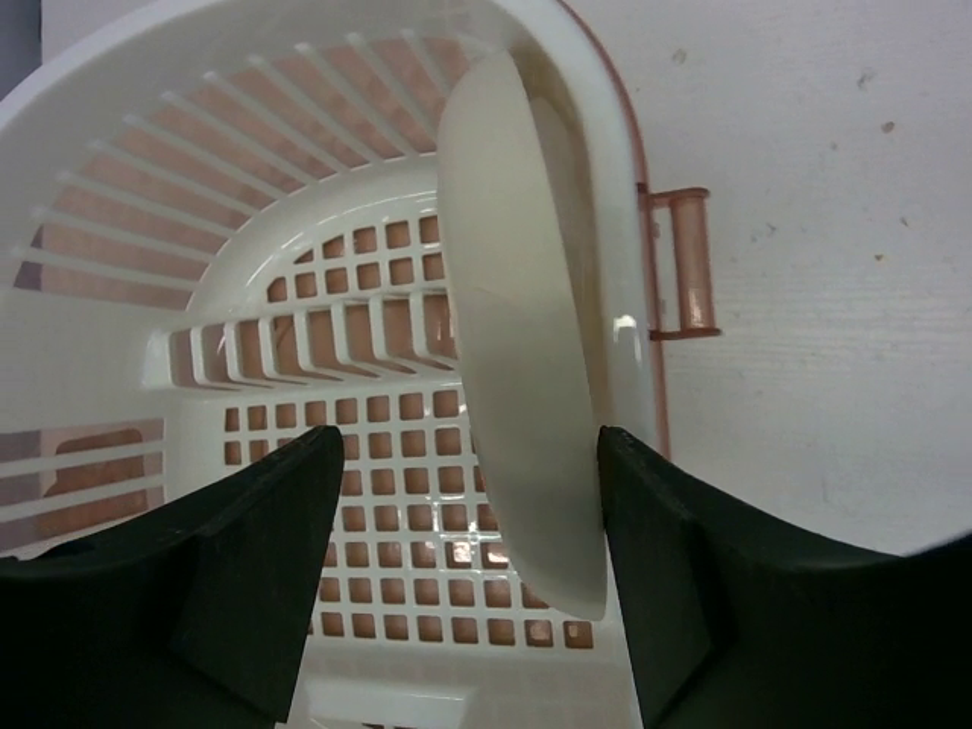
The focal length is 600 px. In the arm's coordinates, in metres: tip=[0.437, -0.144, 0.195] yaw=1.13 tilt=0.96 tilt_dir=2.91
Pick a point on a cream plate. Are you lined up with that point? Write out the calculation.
Cream plate: at (526, 350)
Where the gripper would land if lowered straight down: (466, 437)
Error right in the picture ≈ 0.017 m
Error up in the picture ≈ 0.021 m
Picture right, in the arm's axes = (cos(yaw), sin(yaw)) = (cos(1.13), sin(1.13)) = (0.427, 0.904)
Picture up, in the arm's axes = (-sin(yaw), cos(yaw)) = (-0.904, 0.427)
Move = error right × picture right + error up × picture up = 0.017 × (0.427, 0.904) + 0.021 × (-0.904, 0.427) = (-0.012, 0.024) m
Goal = tip + move = (0.437, -0.144) + (-0.012, 0.024) = (0.425, -0.120) m
Length of the move = √((-0.012)² + 0.024²) = 0.027 m
Lined up (within 0.02 m)? 0.027 ≥ 0.02, so no
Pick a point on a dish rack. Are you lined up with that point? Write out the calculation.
Dish rack: at (228, 166)
Where the gripper would land if lowered straight down: (466, 437)
Error right in the picture ≈ -0.159 m
Error up in the picture ≈ 0.125 m
Picture right, in the arm's axes = (cos(yaw), sin(yaw)) = (cos(1.13), sin(1.13)) = (0.427, 0.904)
Picture up, in the arm's axes = (-sin(yaw), cos(yaw)) = (-0.904, 0.427)
Move = error right × picture right + error up × picture up = -0.159 × (0.427, 0.904) + 0.125 × (-0.904, 0.427) = (-0.181, -0.090) m
Goal = tip + move = (0.437, -0.144) + (-0.181, -0.090) = (0.256, -0.234) m
Length of the move = √((-0.181)² + (-0.090)²) = 0.202 m
Lined up (within 0.02 m)? 0.202 ≥ 0.02, so no
